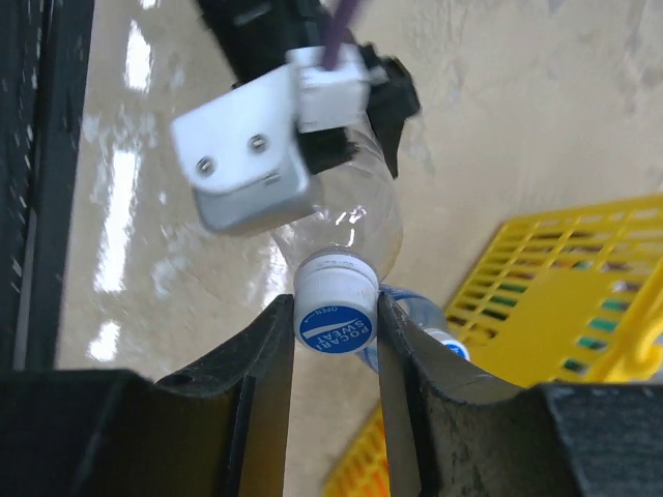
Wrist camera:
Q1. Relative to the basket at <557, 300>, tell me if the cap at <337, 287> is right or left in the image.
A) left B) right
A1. A)

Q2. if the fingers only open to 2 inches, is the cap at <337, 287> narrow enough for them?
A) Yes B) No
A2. A)

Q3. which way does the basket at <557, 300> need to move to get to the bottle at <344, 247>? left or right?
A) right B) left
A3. B)

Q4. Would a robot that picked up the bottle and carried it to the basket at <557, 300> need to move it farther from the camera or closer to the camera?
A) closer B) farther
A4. B)

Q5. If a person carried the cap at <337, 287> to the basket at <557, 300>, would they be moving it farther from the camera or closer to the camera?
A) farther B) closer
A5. A)

